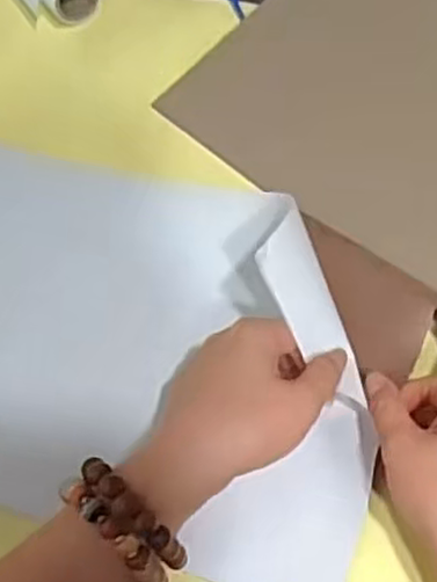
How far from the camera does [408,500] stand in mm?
403

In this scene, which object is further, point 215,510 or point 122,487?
point 215,510

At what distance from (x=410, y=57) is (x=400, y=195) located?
0.355 ft

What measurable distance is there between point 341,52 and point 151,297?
0.24m

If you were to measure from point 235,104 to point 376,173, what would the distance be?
114 mm

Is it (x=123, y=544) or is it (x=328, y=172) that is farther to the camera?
(x=328, y=172)

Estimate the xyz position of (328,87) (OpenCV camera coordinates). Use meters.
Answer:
(0.079, -0.144, 0.607)

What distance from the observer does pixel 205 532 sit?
478 mm

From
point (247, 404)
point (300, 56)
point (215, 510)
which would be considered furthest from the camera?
point (300, 56)

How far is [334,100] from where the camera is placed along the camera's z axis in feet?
1.98

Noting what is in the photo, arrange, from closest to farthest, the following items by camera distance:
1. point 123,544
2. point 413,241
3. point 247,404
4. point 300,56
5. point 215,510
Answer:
point 123,544 → point 247,404 → point 215,510 → point 413,241 → point 300,56

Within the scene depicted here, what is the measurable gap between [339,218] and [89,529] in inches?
11.26

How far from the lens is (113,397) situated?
51.7 cm

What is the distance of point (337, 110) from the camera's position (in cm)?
60.0

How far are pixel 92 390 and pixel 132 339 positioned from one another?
1.63 inches

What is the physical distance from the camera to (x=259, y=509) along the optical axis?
1.576ft

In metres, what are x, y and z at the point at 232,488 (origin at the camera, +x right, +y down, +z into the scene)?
(0.008, 0.119, 0.483)

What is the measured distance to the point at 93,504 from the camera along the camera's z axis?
1.203 feet

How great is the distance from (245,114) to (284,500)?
28.0 centimetres

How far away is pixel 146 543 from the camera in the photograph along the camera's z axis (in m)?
0.37

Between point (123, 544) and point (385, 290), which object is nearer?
point (123, 544)

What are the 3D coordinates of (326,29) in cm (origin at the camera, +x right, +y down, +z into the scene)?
(7.9, -18.8, 62.3)

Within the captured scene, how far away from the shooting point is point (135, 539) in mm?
365
